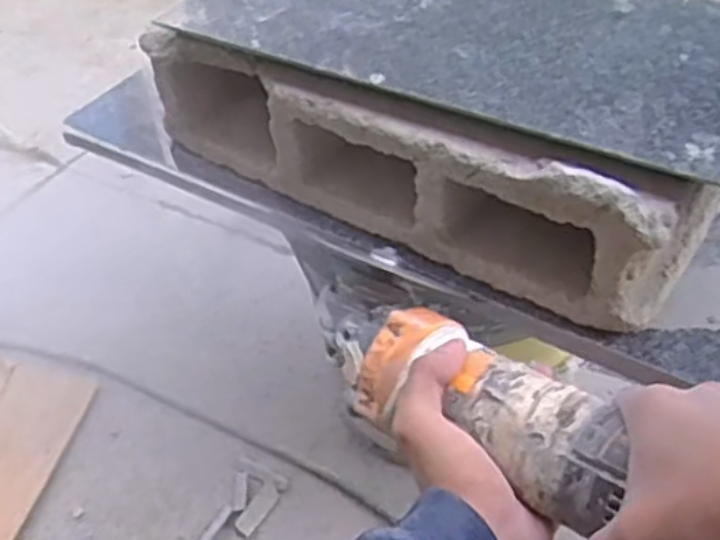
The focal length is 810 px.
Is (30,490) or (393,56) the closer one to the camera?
(393,56)

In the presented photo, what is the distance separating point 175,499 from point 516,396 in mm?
499

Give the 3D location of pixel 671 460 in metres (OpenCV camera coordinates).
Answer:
(0.125, 0.076, 0.333)

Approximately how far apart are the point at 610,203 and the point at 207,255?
0.686m

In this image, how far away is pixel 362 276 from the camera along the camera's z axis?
0.493 metres

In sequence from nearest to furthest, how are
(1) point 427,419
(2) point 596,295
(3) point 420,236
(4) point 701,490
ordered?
1. (4) point 701,490
2. (1) point 427,419
3. (2) point 596,295
4. (3) point 420,236

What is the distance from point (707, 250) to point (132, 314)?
2.324 ft

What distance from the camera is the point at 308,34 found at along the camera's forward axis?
529 millimetres

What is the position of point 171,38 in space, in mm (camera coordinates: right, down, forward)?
(-136, -166, 574)

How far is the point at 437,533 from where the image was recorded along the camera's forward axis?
0.366m

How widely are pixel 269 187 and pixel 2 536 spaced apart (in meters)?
0.449

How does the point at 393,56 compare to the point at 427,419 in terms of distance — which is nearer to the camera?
the point at 427,419

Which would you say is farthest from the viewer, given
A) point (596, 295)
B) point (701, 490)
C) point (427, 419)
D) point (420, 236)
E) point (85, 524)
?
point (85, 524)

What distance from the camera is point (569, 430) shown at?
38.6 cm

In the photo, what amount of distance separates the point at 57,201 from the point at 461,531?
928mm

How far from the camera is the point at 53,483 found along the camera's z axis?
0.823m

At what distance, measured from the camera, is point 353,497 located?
0.786 metres

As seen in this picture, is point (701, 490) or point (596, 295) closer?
point (701, 490)

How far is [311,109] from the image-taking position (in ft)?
1.679

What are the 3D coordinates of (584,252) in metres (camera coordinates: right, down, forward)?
(0.125, -0.010, 0.455)

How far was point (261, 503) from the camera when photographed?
2.594 feet

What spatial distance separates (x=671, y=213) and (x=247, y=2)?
0.325m

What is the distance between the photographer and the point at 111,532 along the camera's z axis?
78.2 centimetres
